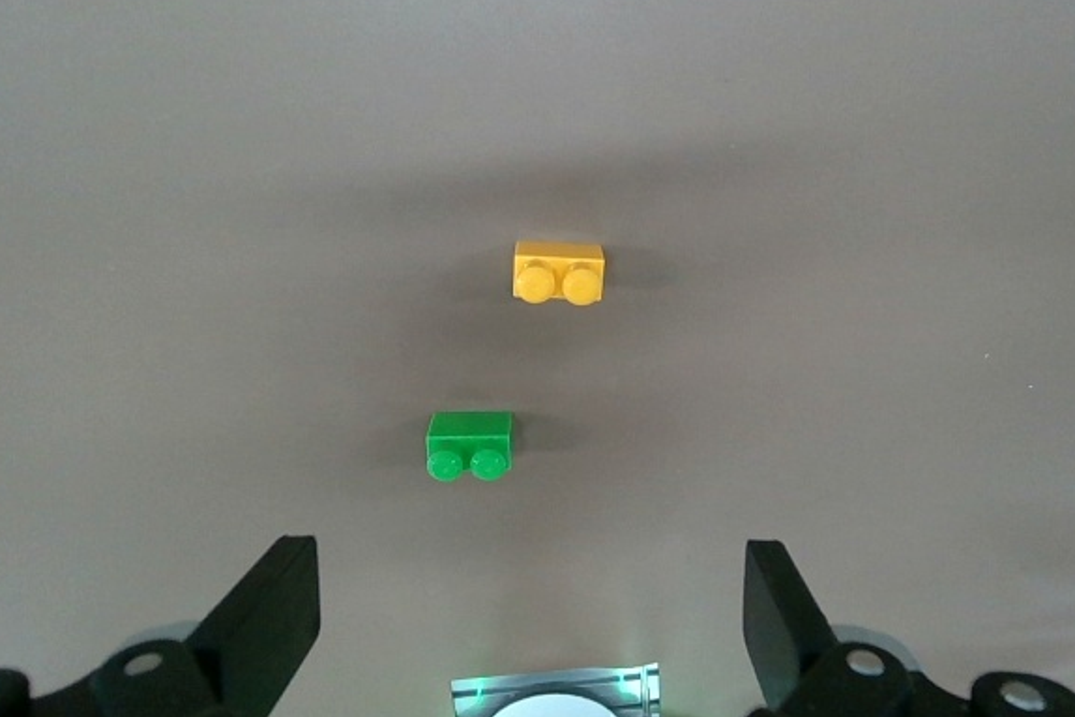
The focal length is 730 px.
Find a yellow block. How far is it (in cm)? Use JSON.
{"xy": [547, 270], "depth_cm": 49.0}
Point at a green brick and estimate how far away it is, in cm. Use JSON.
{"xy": [465, 442], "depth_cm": 54.6}
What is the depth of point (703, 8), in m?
0.489
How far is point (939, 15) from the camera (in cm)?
49.8
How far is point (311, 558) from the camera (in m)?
0.160
